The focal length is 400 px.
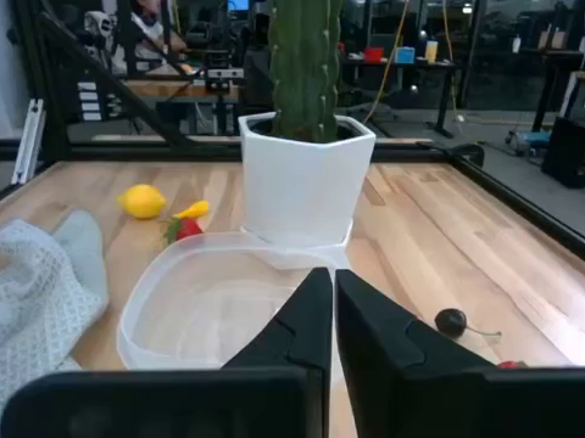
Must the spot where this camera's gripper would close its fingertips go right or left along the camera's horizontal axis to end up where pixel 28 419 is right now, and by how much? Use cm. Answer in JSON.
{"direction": "left", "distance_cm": 3.7}

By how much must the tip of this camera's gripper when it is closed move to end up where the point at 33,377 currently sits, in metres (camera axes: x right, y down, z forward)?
(-0.182, 0.085, 0.152)

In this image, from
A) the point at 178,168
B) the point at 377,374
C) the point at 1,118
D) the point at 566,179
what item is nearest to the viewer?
the point at 377,374

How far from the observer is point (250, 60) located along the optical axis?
2.033 ft

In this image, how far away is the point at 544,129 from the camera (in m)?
3.986

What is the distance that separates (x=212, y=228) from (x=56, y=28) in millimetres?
448

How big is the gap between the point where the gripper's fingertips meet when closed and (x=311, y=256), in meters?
0.295

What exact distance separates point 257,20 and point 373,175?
319 millimetres

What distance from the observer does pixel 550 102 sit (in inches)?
149.21

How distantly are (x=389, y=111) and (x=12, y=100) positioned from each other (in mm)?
3947

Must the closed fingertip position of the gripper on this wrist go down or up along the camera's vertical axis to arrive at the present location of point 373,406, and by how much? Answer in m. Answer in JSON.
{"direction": "down", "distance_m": 0.017}

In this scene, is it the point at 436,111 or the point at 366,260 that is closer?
the point at 366,260

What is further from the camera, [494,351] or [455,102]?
[455,102]

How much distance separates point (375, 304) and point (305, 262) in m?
0.326

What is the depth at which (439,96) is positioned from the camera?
4.876 meters

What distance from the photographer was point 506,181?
3188 mm

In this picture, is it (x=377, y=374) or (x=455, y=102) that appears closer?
(x=377, y=374)

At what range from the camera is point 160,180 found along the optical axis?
64.6cm

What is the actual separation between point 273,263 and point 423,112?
5042 mm

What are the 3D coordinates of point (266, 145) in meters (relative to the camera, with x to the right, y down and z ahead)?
(-0.023, -0.067, 0.359)

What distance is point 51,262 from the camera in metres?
0.336

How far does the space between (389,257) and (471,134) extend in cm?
468.1

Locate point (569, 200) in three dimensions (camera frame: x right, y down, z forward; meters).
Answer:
(2.073, -0.142, 2.878)

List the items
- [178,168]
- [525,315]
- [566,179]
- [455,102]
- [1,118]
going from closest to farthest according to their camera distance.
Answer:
[525,315]
[178,168]
[566,179]
[1,118]
[455,102]

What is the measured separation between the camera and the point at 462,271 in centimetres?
42.3

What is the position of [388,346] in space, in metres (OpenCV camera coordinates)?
(0.016, 0.021, 0.066)

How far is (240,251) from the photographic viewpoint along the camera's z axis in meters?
0.385
